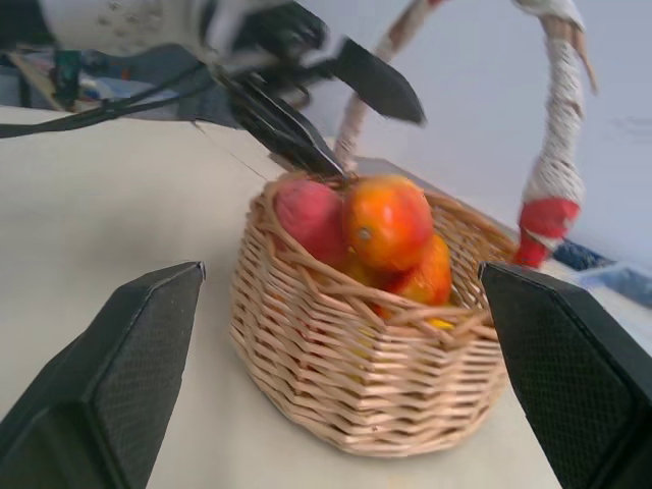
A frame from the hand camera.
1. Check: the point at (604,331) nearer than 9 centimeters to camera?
Yes.
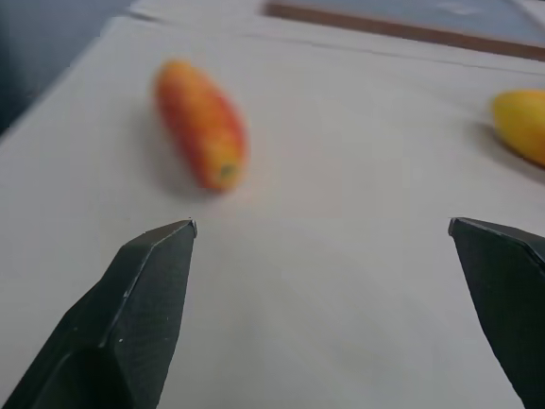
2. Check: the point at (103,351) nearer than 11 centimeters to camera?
Yes.
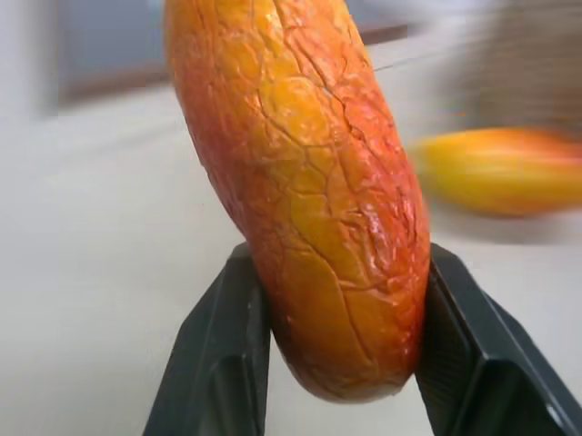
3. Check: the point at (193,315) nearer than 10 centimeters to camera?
Yes.
